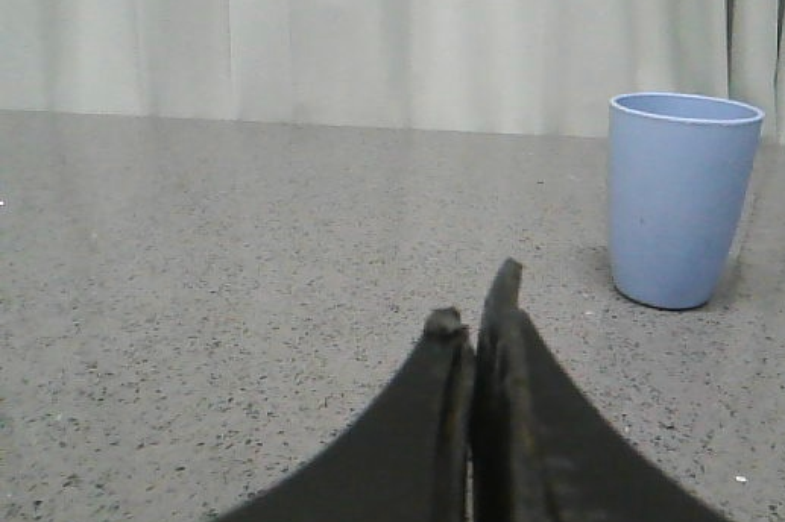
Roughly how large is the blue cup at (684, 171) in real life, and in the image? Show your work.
Physical size ≈ 12.2 cm
Edge pixels: (681, 309), (686, 95)
Size in pixels = √((686 - 681)² + (309 - 95)²) = 214 px
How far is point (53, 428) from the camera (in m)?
0.276
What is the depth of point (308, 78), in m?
0.769
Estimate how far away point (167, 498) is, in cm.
24.5
